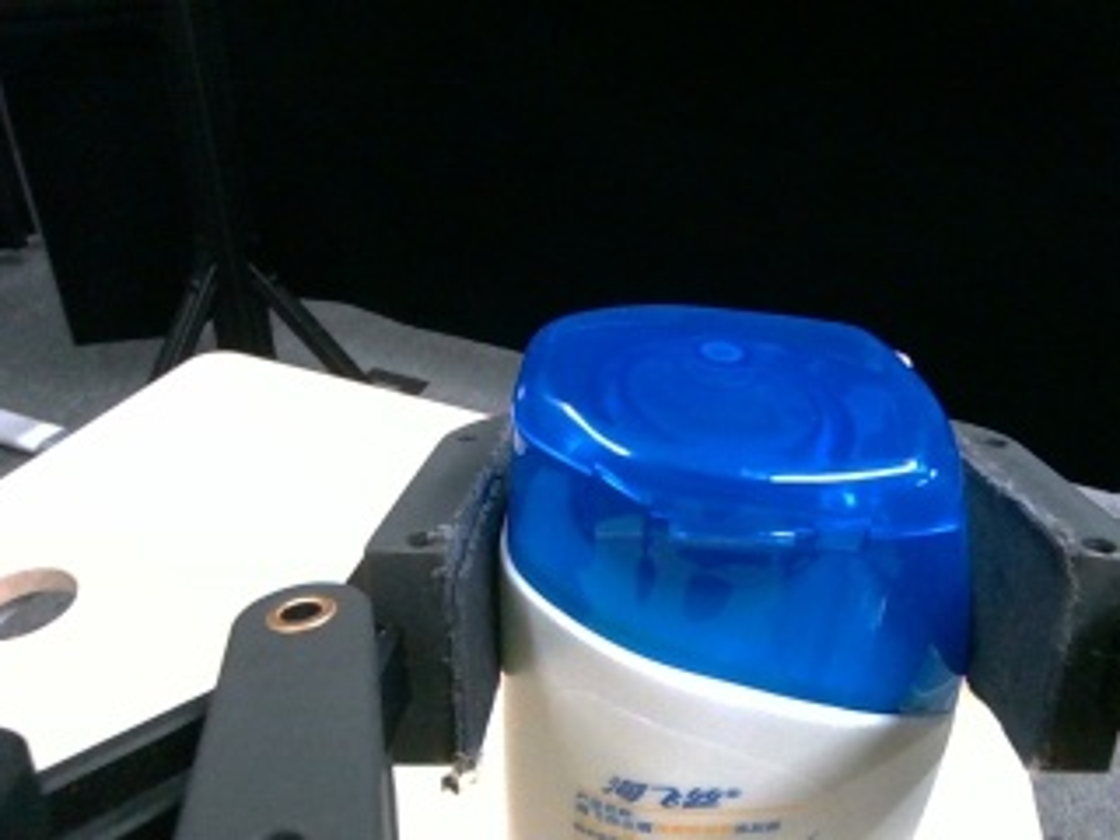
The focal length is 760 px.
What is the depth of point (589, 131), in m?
1.348
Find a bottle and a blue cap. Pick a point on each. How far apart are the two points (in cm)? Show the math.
Bottle: pixel (733, 593), depth ≈ 7.2 cm
Blue cap: pixel (733, 530), depth ≈ 7.1 cm
Difference in the image plane ≈ 0.6 cm
Depth difference = 7.2 - 7.1 = 0.1 cm
Distance = sqrt(difference in the image plane^2 + depth difference^2) = sqrt(0.6^2 + 0.1^2) = 0.6 cm
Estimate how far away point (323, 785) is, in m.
0.049
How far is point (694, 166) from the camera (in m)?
1.328
